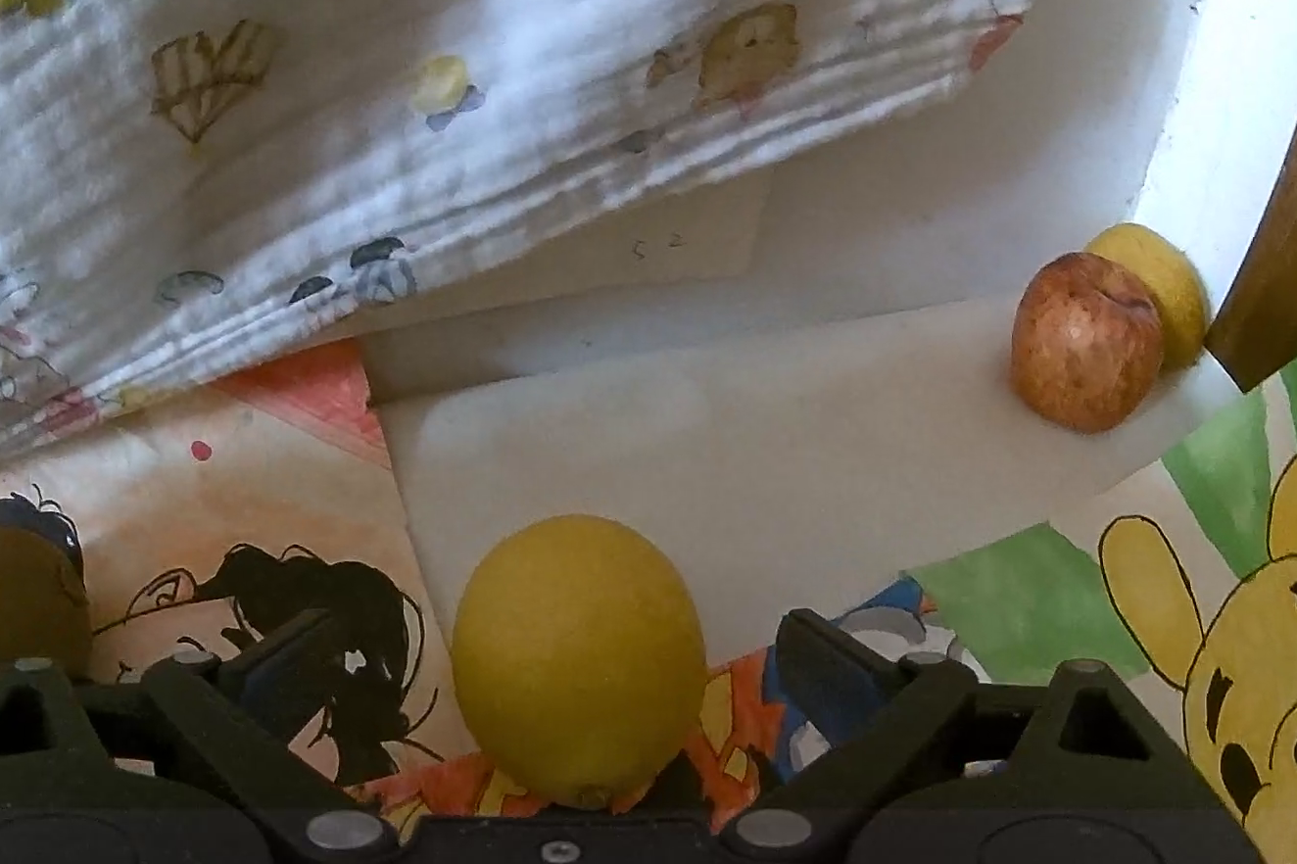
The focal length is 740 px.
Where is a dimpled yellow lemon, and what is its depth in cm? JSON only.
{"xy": [577, 648], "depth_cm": 13.0}
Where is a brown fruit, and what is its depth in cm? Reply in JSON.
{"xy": [0, 596], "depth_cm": 14.0}
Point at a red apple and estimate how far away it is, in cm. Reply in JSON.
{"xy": [1088, 326], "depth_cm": 20.1}
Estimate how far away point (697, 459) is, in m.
0.226
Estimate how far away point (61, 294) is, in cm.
15.2
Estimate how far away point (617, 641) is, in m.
0.130
